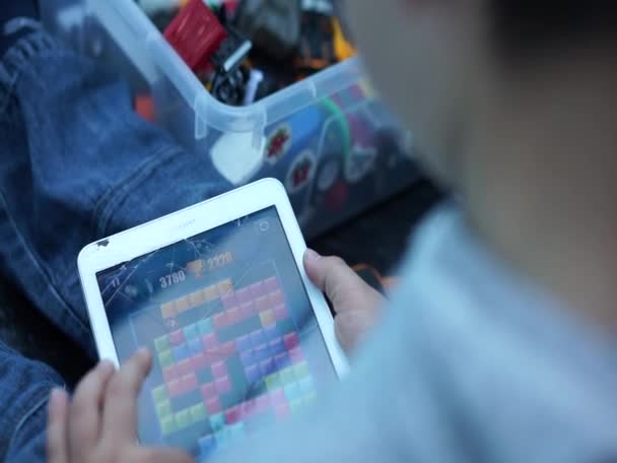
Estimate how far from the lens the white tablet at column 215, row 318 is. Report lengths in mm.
605 mm
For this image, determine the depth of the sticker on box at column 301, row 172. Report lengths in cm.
75.4 cm
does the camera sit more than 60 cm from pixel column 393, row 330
Nope
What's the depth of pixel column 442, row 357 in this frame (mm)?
410 mm
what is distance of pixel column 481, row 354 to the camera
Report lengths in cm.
40.0 cm
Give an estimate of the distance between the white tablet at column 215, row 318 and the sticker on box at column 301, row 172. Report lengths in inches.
7.2 in
